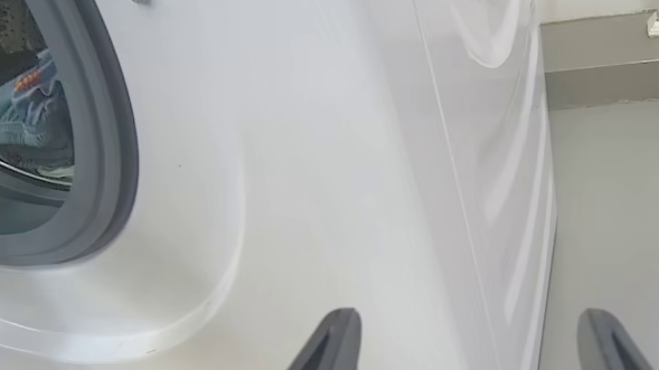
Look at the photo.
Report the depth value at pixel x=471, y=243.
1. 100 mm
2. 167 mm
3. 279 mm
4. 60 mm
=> 3
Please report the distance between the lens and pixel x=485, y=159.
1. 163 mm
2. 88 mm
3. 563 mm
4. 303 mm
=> 4
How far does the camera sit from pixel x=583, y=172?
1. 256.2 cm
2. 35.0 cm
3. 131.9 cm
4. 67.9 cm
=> 4
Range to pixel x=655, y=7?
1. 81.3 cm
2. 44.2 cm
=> 1
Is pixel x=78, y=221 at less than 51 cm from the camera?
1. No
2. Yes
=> 2
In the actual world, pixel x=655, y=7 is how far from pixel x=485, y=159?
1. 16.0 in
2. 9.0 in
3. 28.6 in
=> 3
